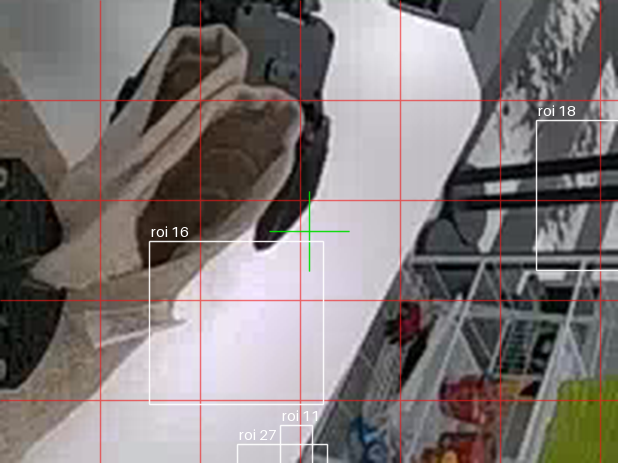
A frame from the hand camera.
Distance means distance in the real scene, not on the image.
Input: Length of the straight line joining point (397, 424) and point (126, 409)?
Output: In the real scene, point (397, 424) and point (126, 409) are separated by 1.50 metres, point to point.
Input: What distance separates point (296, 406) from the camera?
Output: The z-distance from the camera to point (296, 406) is 0.56 metres.
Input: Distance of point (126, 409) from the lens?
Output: The depth of point (126, 409) is 0.43 metres.
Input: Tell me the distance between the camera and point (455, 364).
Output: Relative to the camera, point (455, 364) sits at a depth of 2.29 metres.
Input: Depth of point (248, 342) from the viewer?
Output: The distance between the camera and point (248, 342) comes out to 0.52 metres.
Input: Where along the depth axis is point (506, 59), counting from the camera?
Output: Point (506, 59) lies at roughly 3.02 metres from the camera.
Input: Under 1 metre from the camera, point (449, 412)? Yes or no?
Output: no
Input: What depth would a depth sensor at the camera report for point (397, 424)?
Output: Point (397, 424) appears at a camera distance of 1.82 metres.
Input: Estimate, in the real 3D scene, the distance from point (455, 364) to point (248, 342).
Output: The distance from point (455, 364) to point (248, 342) is 1.90 metres.
